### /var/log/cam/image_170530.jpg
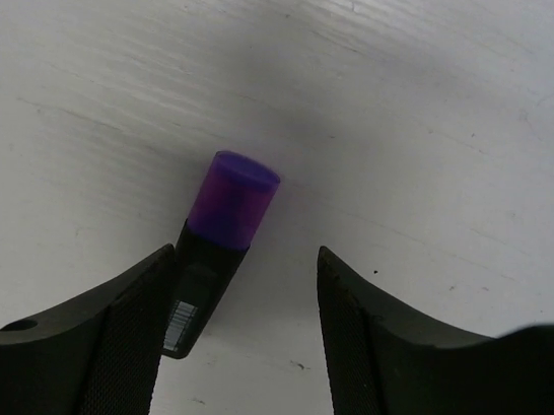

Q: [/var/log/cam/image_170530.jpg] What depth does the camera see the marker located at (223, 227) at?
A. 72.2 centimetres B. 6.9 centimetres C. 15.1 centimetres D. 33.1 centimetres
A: C.
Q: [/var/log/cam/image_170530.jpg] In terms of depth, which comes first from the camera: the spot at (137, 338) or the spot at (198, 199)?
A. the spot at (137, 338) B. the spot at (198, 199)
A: A.
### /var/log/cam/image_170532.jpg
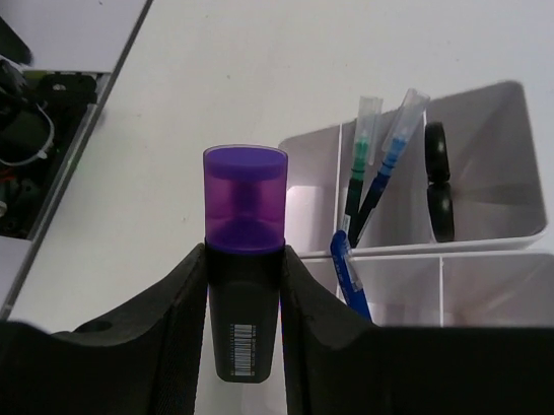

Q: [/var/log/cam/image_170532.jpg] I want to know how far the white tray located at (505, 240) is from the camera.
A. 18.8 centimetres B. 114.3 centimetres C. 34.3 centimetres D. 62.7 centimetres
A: A.
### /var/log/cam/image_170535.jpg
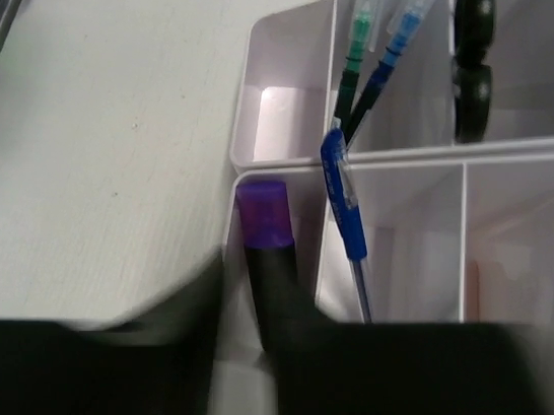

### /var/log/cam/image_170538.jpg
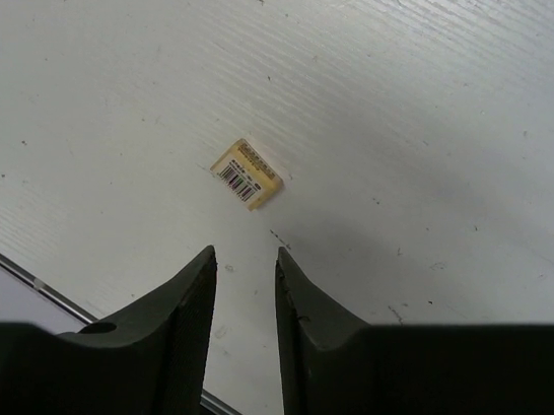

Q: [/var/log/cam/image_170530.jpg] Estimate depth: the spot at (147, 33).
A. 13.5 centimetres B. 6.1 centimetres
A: A.
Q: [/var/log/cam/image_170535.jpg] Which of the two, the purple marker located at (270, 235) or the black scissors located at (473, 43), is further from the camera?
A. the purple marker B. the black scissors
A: A.
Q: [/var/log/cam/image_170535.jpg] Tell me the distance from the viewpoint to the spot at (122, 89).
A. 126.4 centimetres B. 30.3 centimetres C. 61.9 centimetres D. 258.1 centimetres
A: B.
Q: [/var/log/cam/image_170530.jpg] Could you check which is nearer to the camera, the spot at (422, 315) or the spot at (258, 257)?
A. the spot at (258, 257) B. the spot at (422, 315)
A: B.
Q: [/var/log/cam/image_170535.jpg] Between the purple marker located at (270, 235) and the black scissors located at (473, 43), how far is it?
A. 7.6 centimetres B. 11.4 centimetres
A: B.
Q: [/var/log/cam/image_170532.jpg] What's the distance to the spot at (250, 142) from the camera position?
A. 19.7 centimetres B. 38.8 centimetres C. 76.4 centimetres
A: B.
